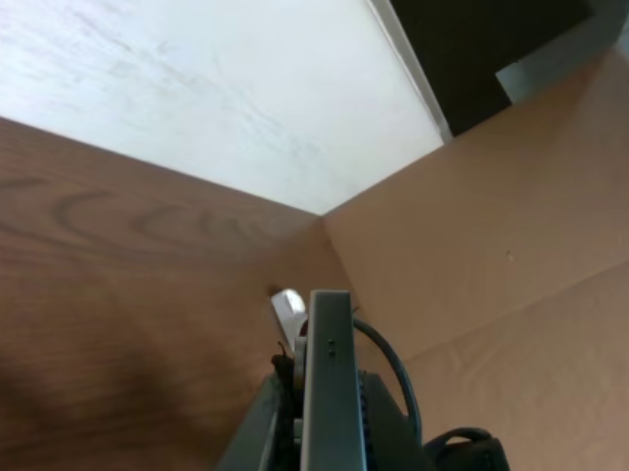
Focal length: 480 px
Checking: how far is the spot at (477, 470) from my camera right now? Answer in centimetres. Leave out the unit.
27.4
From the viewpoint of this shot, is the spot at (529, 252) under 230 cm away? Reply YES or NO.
YES.
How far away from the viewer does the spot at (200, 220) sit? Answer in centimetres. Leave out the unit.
71.1
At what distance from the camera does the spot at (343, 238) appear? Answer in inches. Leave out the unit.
47.7
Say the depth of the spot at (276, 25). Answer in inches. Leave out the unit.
20.5
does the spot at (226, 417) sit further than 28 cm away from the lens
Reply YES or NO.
YES.
